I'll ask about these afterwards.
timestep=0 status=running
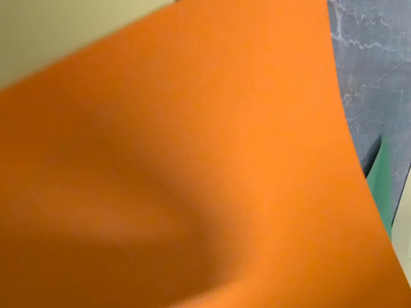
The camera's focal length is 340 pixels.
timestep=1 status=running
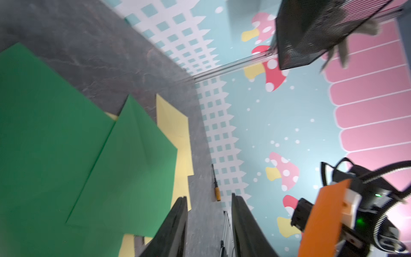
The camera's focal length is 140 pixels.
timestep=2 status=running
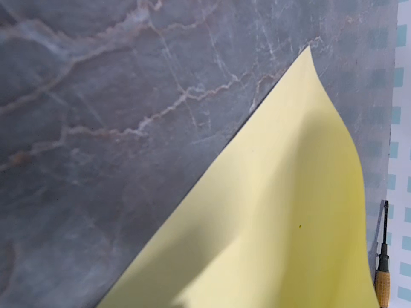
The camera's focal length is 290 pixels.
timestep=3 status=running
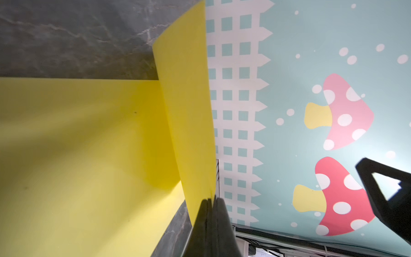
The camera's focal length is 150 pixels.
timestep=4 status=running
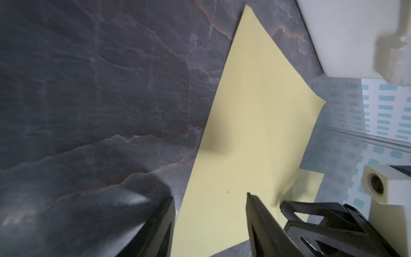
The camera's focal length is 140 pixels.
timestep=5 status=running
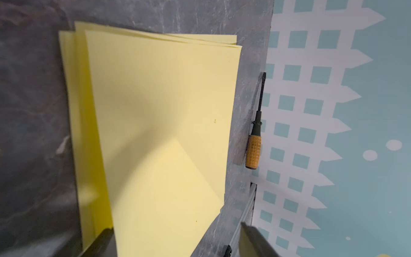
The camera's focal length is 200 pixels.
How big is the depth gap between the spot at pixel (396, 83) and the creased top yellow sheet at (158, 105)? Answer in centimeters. Taking the creased top yellow sheet at (158, 105) as the reference, the spot at pixel (396, 83) is farther away by 27.5 centimeters.
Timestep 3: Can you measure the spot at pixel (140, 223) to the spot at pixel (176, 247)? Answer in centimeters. The estimated distance from the spot at pixel (176, 247) to the spot at pixel (140, 223) is 12.6 centimeters.
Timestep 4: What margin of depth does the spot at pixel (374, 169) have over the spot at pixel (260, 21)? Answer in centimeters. How much farther the spot at pixel (374, 169) is than the spot at pixel (260, 21) from the camera: 5.0 centimeters.
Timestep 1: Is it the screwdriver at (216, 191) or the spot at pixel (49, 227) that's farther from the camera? As for the screwdriver at (216, 191) and the spot at pixel (49, 227), the farther away is the screwdriver at (216, 191).
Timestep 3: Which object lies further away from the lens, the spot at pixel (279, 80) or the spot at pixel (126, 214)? For the spot at pixel (279, 80) versus the spot at pixel (126, 214), the deeper object is the spot at pixel (279, 80).
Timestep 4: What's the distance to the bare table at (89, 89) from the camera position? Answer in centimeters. Relative to the camera, the bare table at (89, 89) sits at a depth of 6.0 centimeters.
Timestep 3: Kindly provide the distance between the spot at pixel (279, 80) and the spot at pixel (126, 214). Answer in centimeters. The spot at pixel (279, 80) and the spot at pixel (126, 214) sit about 43.0 centimeters from each other.
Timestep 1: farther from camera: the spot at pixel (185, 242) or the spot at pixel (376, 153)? Looking at the spot at pixel (185, 242) and the spot at pixel (376, 153), the one further back is the spot at pixel (376, 153).
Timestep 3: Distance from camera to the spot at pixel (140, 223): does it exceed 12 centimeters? yep
